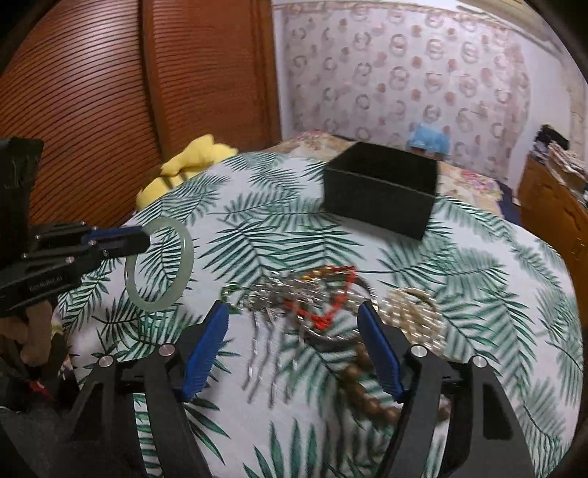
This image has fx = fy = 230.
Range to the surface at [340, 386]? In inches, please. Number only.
5.0
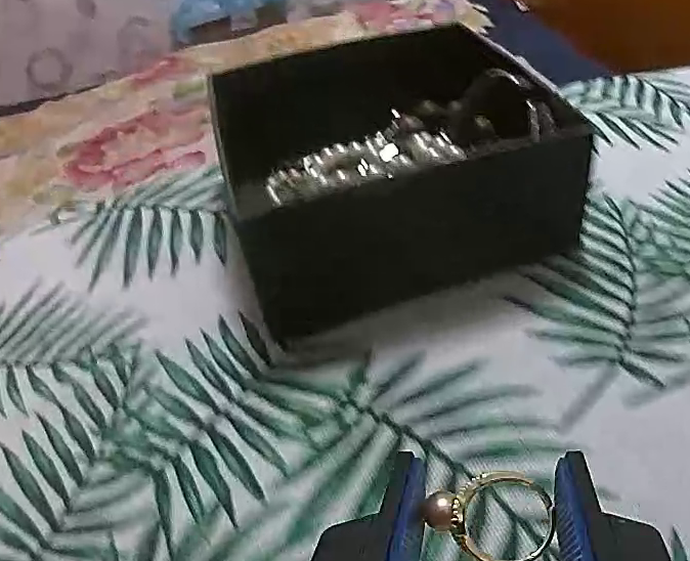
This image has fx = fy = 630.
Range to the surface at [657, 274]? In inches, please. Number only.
8.8
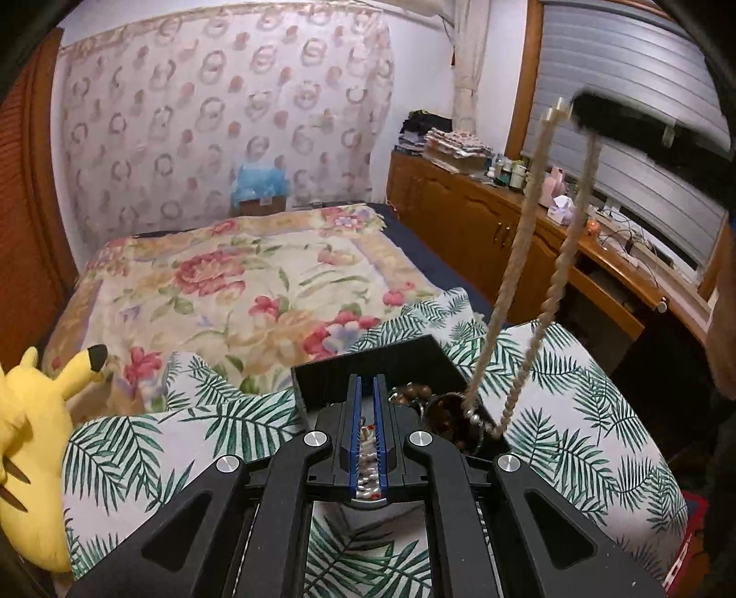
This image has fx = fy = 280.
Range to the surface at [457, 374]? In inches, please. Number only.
8.7
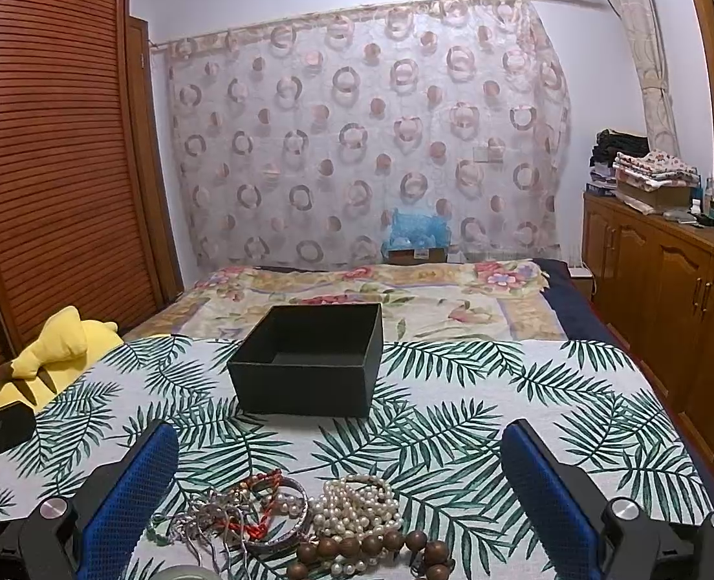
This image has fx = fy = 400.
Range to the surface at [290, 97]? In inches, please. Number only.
79.8
